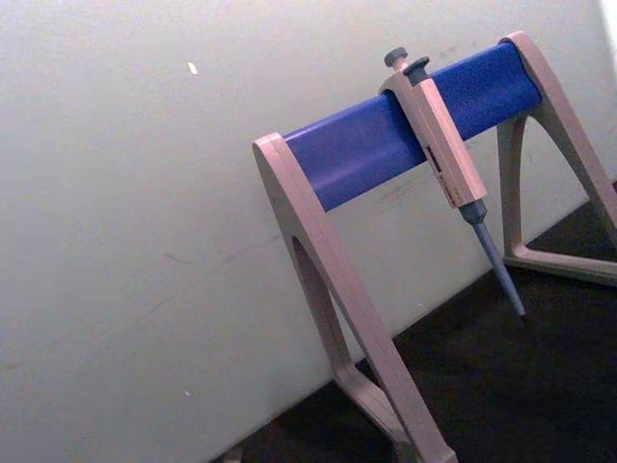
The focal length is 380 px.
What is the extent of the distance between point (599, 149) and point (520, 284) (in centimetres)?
30.1

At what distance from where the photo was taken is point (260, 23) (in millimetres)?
348

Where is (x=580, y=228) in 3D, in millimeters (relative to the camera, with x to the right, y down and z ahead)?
(279, 2, 388)

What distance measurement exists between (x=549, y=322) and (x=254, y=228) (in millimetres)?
269

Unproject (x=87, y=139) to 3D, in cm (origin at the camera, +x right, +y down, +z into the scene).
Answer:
(-19.1, -7.4, 32.2)

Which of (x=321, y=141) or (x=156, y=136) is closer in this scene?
(x=321, y=141)

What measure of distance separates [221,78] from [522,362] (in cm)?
33.7

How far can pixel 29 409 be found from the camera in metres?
0.351

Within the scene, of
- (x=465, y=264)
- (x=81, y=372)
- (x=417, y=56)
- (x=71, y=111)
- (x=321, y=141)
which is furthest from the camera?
(x=465, y=264)

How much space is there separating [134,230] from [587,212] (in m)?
0.478

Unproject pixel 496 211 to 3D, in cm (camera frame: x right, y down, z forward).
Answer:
(23.1, -1.7, 46.7)

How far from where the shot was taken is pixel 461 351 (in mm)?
299

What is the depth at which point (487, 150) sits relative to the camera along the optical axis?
1.500 feet

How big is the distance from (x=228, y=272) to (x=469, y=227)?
0.294m

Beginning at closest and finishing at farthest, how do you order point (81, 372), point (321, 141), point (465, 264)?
point (321, 141) < point (81, 372) < point (465, 264)

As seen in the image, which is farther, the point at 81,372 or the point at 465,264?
the point at 465,264

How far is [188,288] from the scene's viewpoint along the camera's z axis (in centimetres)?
37.6

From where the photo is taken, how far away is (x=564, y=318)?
0.287 m

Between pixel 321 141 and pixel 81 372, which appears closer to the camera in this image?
pixel 321 141

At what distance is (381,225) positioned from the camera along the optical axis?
0.429m

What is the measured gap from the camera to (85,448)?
374 mm

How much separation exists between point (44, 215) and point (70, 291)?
2.84 inches

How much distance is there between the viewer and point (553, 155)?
0.484 m
